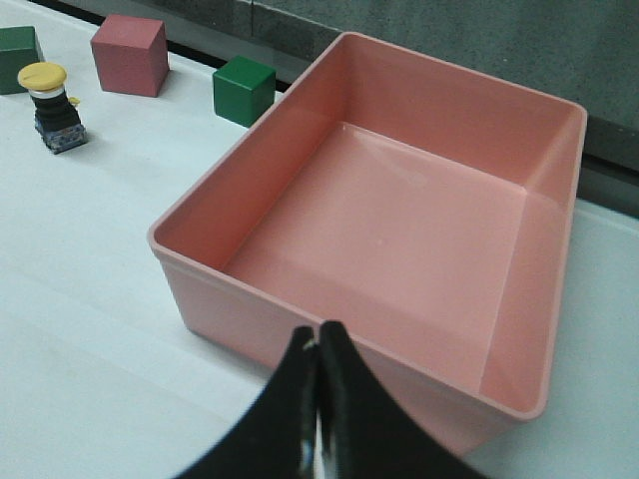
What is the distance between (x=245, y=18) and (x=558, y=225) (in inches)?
14.88

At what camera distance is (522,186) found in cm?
51.2

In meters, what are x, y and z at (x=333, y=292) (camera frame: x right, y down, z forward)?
(0.014, 0.053, 0.399)

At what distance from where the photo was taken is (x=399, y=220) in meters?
0.463

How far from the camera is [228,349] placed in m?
0.360

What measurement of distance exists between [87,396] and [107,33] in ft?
1.211

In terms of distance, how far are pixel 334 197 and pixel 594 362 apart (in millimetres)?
256

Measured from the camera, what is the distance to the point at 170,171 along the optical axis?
0.476m

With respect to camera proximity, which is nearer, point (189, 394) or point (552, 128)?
point (189, 394)

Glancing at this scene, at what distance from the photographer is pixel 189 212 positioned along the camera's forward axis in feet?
1.059

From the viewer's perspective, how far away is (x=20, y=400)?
31.9 centimetres

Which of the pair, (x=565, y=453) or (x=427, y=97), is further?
(x=427, y=97)

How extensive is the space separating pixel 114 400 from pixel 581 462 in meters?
0.316

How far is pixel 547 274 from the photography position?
33.2cm

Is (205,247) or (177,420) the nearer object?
(177,420)

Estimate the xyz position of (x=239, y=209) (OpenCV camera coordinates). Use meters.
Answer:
(-0.062, -0.015, 0.392)

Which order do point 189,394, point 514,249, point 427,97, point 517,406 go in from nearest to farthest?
point 517,406 < point 189,394 < point 514,249 < point 427,97

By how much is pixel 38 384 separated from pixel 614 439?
397mm

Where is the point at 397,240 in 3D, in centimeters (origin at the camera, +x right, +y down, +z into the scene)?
(7.4, 1.2, 44.4)

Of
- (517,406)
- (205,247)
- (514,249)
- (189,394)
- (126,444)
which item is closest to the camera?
(517,406)

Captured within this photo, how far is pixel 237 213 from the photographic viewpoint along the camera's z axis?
15.36 inches

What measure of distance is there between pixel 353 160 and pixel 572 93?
0.217 meters

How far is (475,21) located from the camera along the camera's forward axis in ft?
1.820
